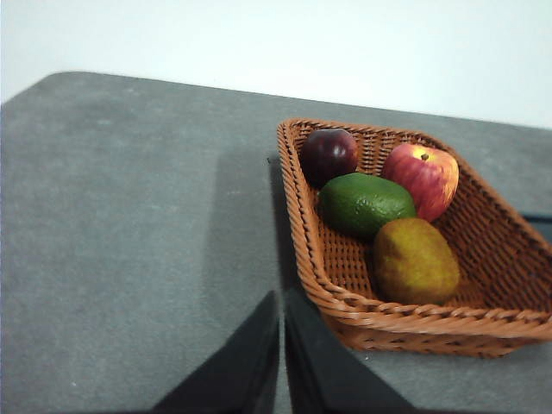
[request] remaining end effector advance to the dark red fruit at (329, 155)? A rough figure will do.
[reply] That'd be 28 cm.
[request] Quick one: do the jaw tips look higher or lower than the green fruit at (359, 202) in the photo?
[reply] In the photo, the jaw tips appear lower than the green fruit at (359, 202).
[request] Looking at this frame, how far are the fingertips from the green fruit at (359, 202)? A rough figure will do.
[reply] 21 cm away.
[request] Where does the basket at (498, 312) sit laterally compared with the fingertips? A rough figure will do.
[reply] From here, 12 cm to the right.
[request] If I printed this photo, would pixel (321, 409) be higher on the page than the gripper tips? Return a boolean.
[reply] False.
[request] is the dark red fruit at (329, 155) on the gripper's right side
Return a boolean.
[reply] true
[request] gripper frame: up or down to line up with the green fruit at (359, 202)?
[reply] You'd move down.
